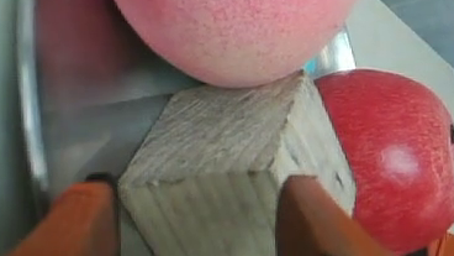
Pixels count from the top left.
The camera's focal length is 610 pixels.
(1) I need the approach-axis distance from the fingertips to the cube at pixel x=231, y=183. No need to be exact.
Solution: Roughly 3cm.
